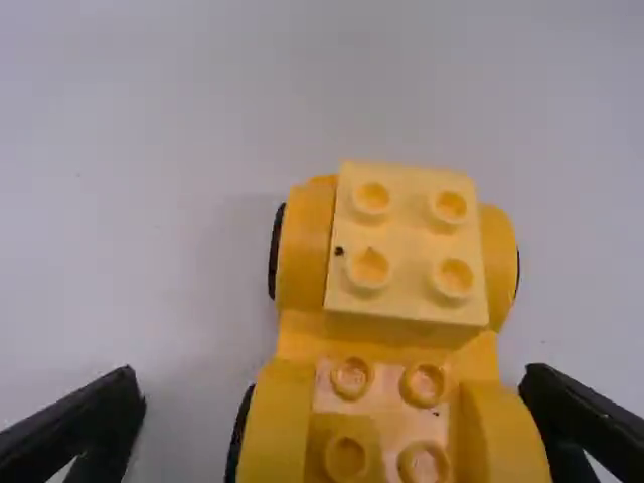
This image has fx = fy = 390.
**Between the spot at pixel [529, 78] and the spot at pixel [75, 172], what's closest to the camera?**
The spot at pixel [75, 172].

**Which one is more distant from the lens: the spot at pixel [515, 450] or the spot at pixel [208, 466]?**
The spot at pixel [208, 466].

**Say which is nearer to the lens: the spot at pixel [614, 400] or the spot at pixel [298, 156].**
The spot at pixel [614, 400].

